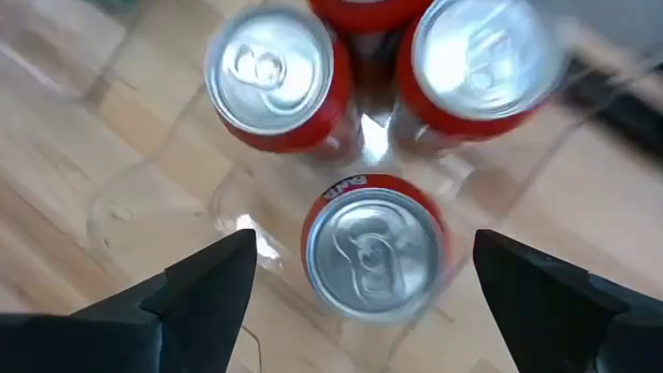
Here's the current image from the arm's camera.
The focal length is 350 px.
For this image, is pixel (135, 213) less than 20 in away from the camera? Answer yes or no.
Yes
For this image, is the camera closer to pixel (582, 143) or not, when compared with pixel (337, 39)? Answer yes or no.
No
I'd like to know which is nearer the camera: pixel (597, 45) or pixel (407, 33).
Pixel (407, 33)
Need depth of pixel (316, 223) from the camera.
5.4 in
From the camera, how far is pixel (363, 8)?
5.5 in
